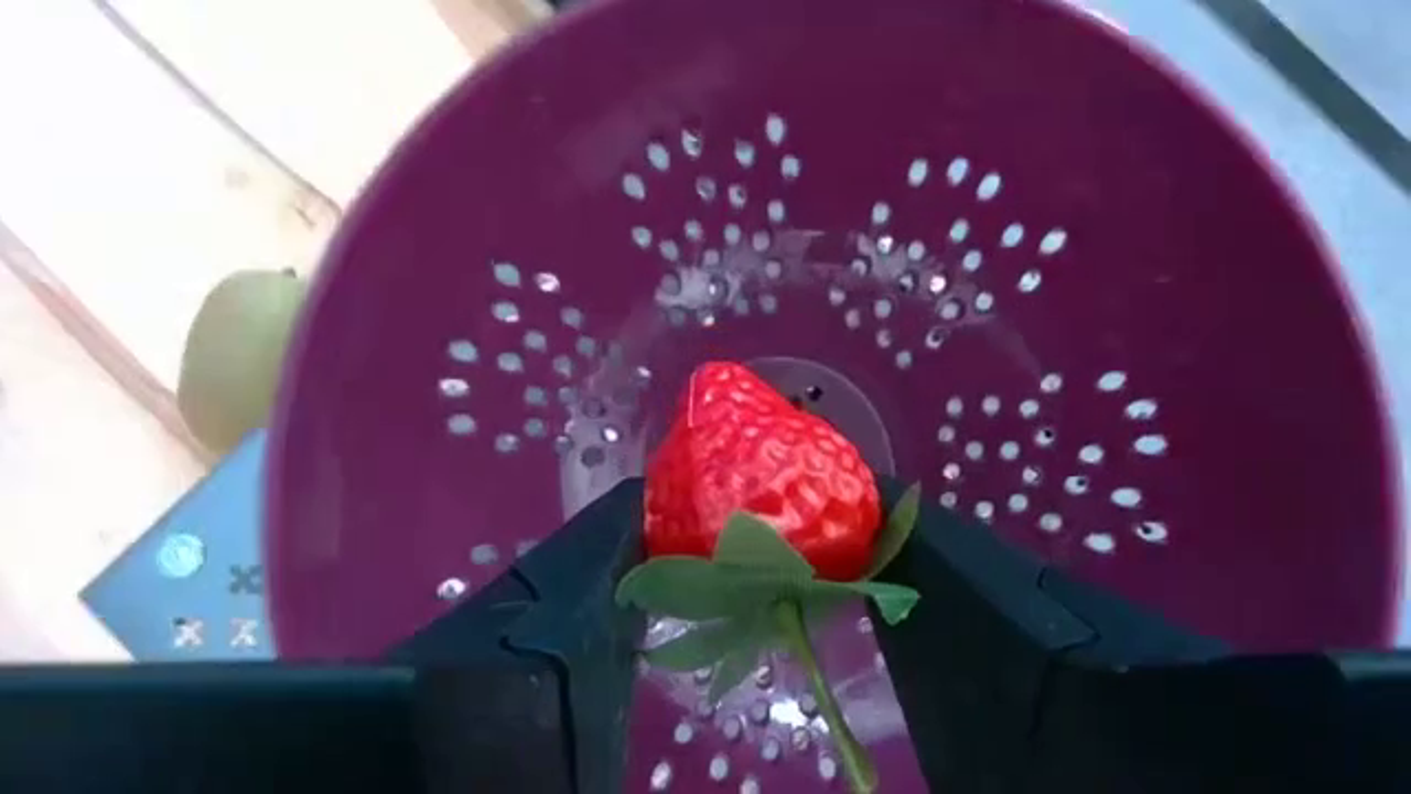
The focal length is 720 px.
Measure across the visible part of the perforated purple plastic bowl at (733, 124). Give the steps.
True span ≈ 15.1 cm
Opposite edges: (301, 330), (1354, 320)
Span in pixels = √((1354 − 301)² + (330 − 320)²) = 1053 px
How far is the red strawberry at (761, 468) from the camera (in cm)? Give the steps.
True span ≈ 2.9 cm
Opposite edges: (656, 454), (874, 484)
Span in pixels = √((874 − 656)² + (484 − 454)²) = 220 px
Distance from the camera = focal length × true span / span in pixels = 720 × 2.9 / 220 = 9.5 cm
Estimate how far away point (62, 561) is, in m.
0.288
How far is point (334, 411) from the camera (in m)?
0.101
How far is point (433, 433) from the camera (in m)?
0.118
